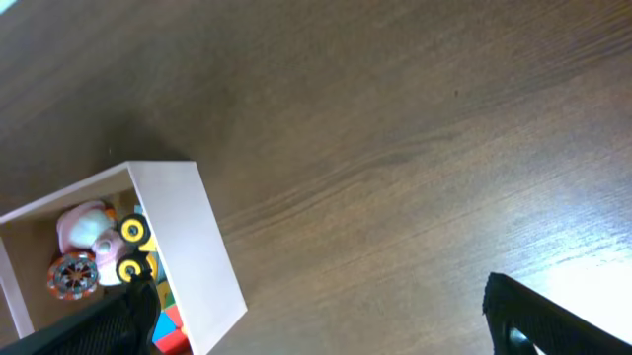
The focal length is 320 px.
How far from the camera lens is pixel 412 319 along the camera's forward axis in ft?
1.074

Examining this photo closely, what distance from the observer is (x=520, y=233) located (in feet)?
0.995

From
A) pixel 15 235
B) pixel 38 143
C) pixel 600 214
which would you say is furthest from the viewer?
pixel 38 143

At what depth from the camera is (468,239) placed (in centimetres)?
31.3

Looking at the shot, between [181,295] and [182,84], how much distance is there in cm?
23.8

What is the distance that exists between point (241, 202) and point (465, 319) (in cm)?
26.3

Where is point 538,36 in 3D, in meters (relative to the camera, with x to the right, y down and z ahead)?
(0.210, -0.130, 0.295)

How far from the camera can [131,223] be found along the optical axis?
321mm

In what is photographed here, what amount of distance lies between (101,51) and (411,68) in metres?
0.378

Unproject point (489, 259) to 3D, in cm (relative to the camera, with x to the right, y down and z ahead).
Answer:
(17.2, 8.2, 31.0)

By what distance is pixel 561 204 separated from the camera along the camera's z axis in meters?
0.295

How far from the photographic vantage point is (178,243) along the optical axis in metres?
0.293

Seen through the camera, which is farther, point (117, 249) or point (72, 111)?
point (72, 111)

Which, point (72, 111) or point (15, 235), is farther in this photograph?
point (72, 111)

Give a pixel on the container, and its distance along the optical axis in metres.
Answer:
(197, 246), 0.320 metres

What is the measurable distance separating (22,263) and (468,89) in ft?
1.599

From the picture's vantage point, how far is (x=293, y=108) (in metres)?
0.348

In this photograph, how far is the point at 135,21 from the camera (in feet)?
1.274
